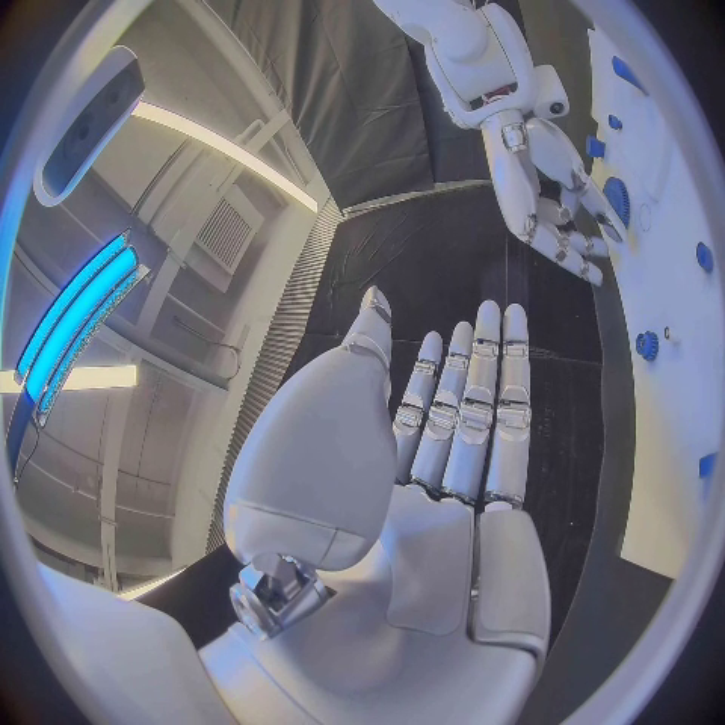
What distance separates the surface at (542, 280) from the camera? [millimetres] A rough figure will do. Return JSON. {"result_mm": 602}
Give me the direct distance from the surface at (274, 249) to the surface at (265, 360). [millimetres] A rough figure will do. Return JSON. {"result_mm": 1074}
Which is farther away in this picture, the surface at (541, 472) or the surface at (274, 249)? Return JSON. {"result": "surface at (274, 249)"}
